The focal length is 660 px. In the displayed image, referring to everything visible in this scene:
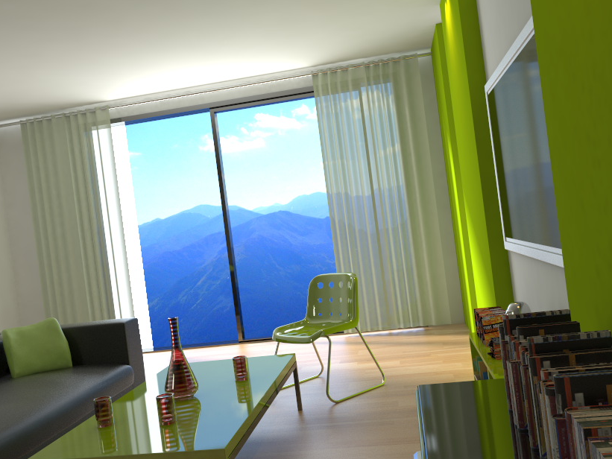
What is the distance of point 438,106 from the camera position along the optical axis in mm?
6286

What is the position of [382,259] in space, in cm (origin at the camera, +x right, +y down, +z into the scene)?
(73, 29, 638)

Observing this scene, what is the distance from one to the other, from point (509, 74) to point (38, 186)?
17.6 ft

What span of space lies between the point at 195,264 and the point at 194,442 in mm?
10427

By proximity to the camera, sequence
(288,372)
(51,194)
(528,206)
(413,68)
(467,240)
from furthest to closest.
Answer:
(51,194)
(413,68)
(467,240)
(288,372)
(528,206)

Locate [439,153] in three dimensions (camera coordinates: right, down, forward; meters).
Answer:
(1.28, -0.73, 6.41)

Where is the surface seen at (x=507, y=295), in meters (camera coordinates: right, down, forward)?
(1.18, 0.39, 3.93)

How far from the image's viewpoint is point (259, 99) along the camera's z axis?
662cm

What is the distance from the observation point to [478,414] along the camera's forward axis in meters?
1.70

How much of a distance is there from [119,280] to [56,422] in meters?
3.47

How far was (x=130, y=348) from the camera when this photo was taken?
4482 millimetres

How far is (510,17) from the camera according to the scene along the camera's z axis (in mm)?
3010

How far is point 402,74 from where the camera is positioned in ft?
20.7

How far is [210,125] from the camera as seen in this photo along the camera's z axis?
507 inches

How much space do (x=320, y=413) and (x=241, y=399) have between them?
0.99 meters

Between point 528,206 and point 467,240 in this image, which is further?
point 467,240

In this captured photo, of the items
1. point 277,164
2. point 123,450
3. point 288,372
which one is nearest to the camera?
point 123,450

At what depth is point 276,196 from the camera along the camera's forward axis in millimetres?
12885

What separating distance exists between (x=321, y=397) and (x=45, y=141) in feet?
14.1

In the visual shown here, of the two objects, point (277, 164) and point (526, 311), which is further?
point (277, 164)

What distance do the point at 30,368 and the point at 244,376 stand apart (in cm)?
164

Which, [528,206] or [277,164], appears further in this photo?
[277,164]

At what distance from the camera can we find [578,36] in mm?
1691
